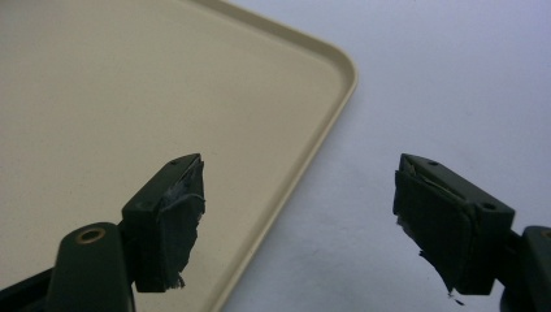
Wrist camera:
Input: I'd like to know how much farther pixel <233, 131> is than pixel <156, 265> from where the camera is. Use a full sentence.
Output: The camera's distance to pixel <233, 131> is greater than its distance to pixel <156, 265> by 12 cm.
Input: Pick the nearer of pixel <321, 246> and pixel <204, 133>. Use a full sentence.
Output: In the comparison between pixel <321, 246> and pixel <204, 133>, the closer to the camera is pixel <321, 246>.
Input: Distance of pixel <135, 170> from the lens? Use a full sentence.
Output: Pixel <135, 170> is at a depth of 17 cm.
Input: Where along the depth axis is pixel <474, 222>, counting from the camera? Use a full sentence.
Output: The camera depth at pixel <474, 222> is 7 cm.
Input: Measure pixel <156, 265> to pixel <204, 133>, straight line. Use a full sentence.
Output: As the crow flies, pixel <156, 265> to pixel <204, 133> is 12 cm.
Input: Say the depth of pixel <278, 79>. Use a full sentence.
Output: Measured from the camera, pixel <278, 79> is 21 cm away.
